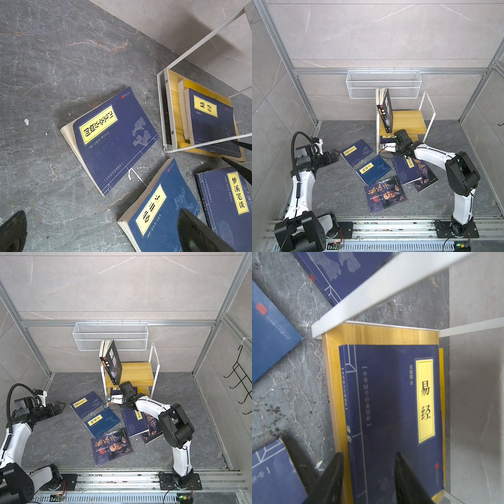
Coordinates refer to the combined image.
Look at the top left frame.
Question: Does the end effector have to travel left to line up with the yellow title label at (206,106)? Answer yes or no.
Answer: No

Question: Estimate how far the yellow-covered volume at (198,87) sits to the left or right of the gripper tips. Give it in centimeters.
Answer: Right by 25.6 centimeters

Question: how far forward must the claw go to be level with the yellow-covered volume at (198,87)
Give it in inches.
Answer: About 13.8 inches

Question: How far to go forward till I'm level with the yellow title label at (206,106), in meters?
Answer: About 0.307 meters

